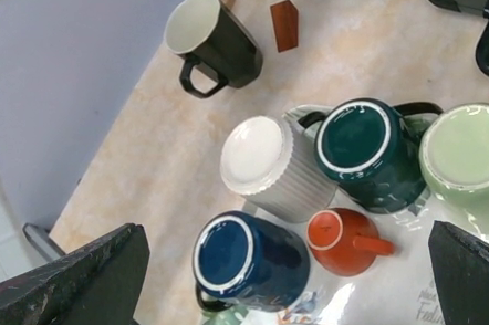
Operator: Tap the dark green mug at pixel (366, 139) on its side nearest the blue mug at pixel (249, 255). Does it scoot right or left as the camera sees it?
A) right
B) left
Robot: A)
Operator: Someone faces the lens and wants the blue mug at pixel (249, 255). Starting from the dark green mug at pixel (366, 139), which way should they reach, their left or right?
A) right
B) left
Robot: A)
